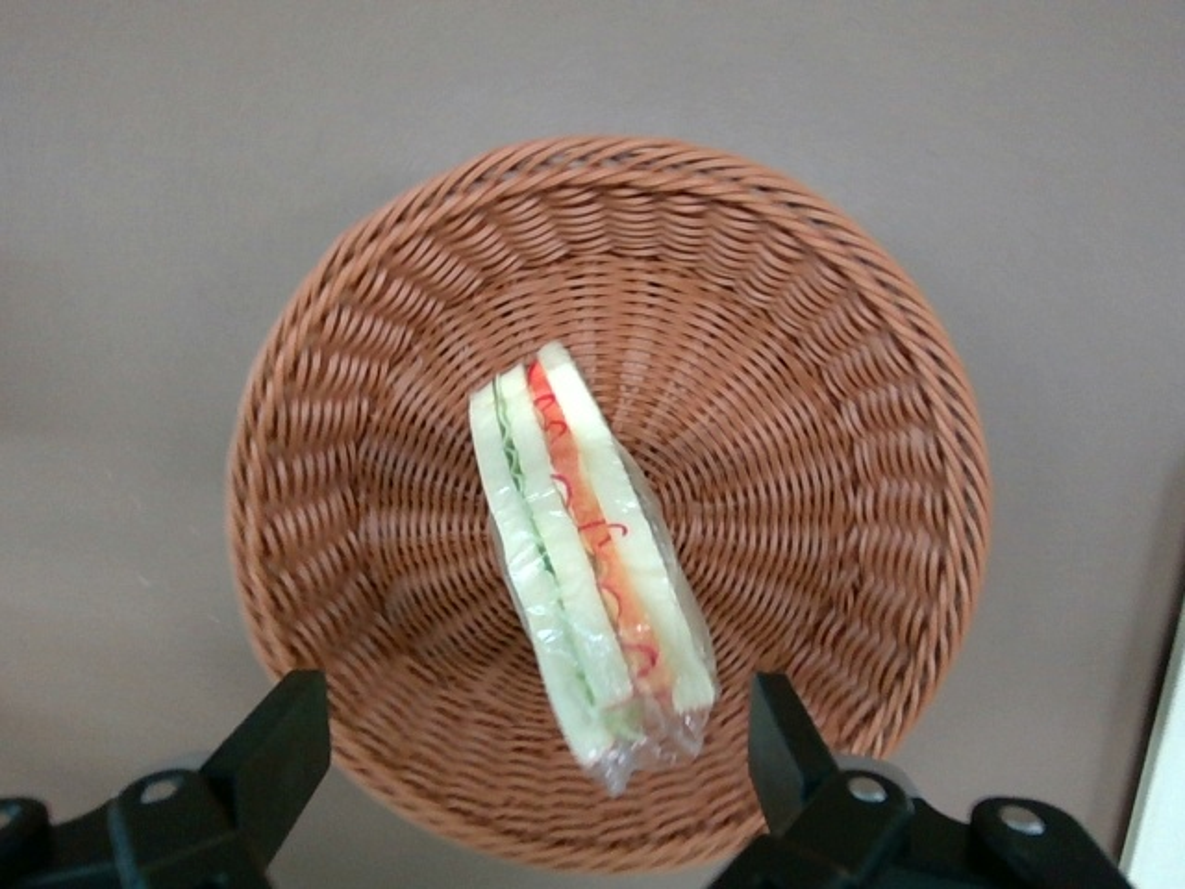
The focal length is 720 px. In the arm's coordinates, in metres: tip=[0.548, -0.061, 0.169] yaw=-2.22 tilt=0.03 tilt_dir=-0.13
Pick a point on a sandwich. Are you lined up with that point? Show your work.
Sandwich: pixel (584, 556)
Going straight down, the gripper lands at: (562, 581)
Error right in the image ≈ 0.007 m
Error up in the image ≈ 0.007 m
Image right, in the arm's axes = (cos(yaw), sin(yaw)) = (cos(-2.22), sin(-2.22)) = (-0.605, -0.797)
Image up, in the arm's axes = (-sin(yaw), cos(yaw)) = (0.797, -0.605)
Move = error right · image right + error up · image up = 0.007 · (-0.605, -0.797) + 0.007 · (0.797, -0.605) = (0.001, -0.010) m
Goal = tip + move = (0.548, -0.061) + (0.001, -0.010) = (0.549, -0.071) m
Length of the move = √(0.001² + (-0.010)²) = 0.010 m
Lined up (within 0.02 m)? 0.010 < 0.02, so yes
